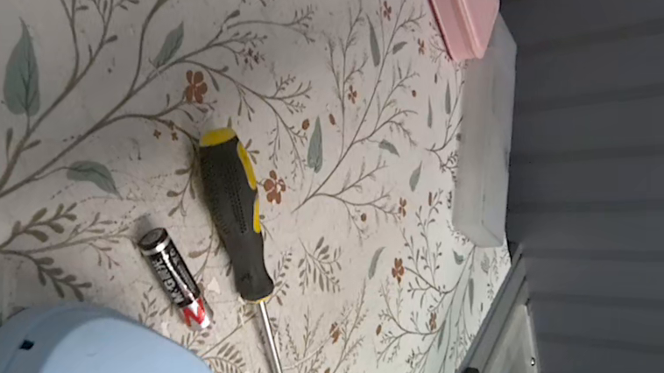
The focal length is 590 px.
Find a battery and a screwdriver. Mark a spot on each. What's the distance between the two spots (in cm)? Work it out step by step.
Battery: at (158, 247), depth ≈ 24.6 cm
Screwdriver: at (228, 166), depth ≈ 26.4 cm
Gap in the image plane ≈ 4.3 cm
Depth gap = 26.4 − 24.6 = 1.8 cm
Distance = √(gap in the image plane² + depth gap²) = √(4.3² + 1.8²) = 4.7 cm
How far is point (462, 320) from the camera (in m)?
0.542
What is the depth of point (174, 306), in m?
0.267
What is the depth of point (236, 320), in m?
0.300
